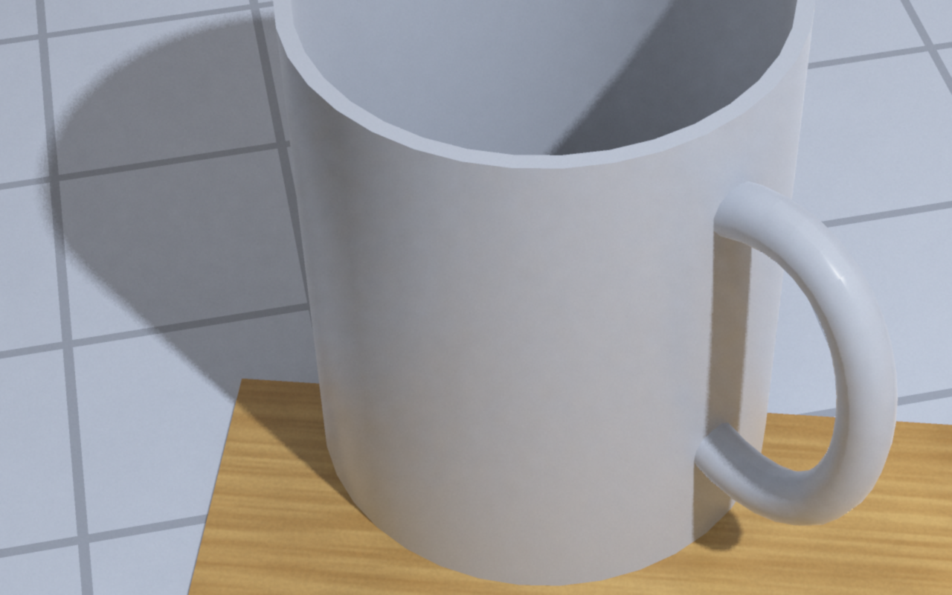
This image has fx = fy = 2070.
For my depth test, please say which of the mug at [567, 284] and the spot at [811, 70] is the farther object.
The spot at [811, 70].
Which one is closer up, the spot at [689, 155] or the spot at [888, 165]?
The spot at [689, 155].
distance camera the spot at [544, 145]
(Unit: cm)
About 43.6 cm.
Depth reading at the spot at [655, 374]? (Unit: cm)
About 36.1 cm.
